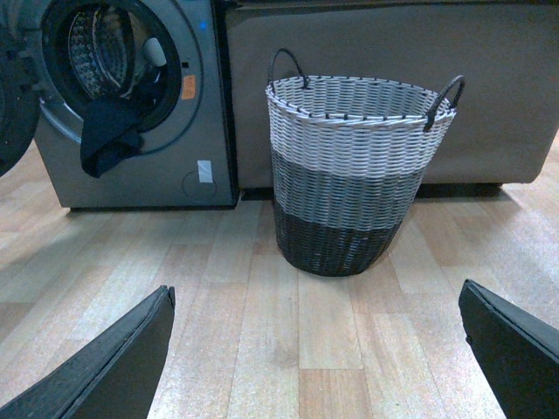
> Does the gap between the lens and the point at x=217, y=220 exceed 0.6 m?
yep
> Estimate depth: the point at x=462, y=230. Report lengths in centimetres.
103.4 cm
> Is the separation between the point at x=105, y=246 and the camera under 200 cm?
yep
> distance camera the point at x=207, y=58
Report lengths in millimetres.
895 mm
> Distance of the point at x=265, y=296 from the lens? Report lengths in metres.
0.839 m
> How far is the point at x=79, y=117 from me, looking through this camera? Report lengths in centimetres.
96.8 cm
